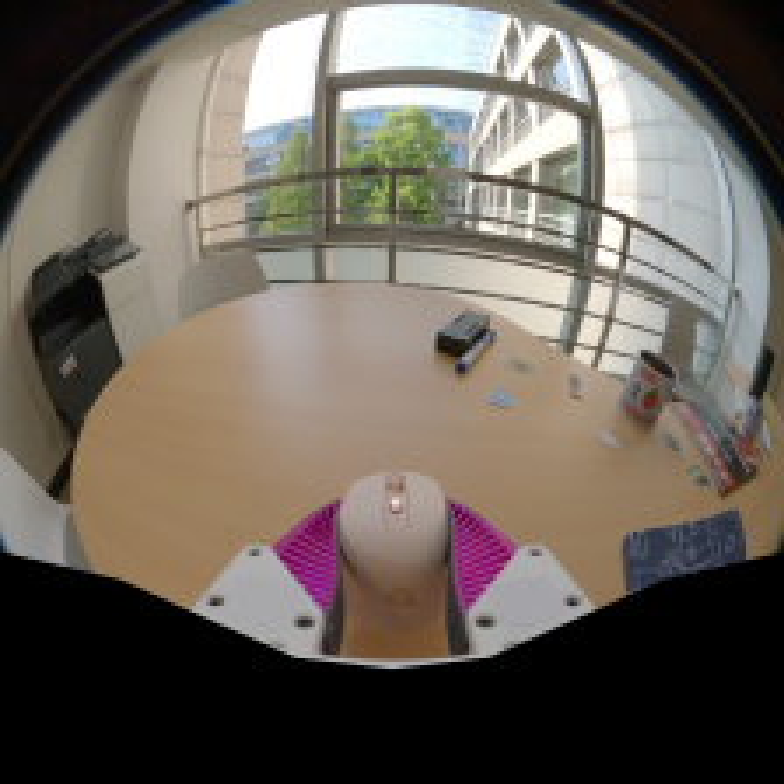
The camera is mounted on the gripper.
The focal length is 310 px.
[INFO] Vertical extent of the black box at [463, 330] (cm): 3.5
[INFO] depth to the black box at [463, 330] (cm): 44.3
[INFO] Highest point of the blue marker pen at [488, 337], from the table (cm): 1.6
